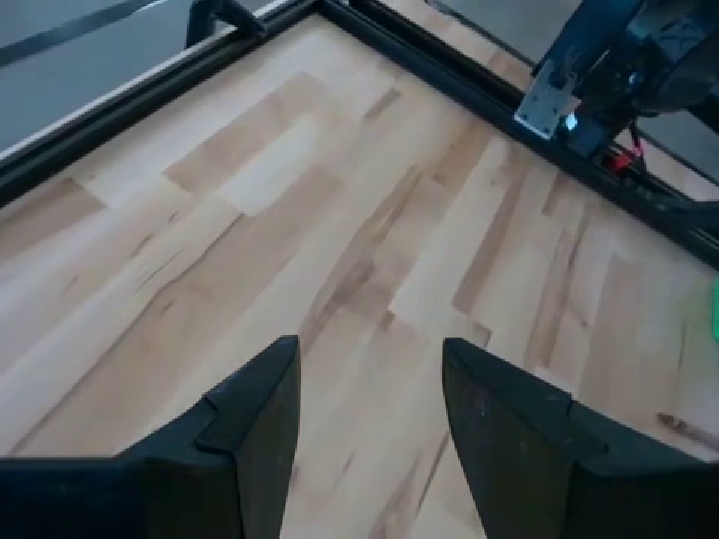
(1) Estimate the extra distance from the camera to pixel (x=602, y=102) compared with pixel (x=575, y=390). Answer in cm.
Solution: Looks like 12.1 cm.
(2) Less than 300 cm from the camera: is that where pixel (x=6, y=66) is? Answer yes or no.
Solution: Yes
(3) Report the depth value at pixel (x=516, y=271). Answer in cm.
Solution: It's 47.9 cm away.
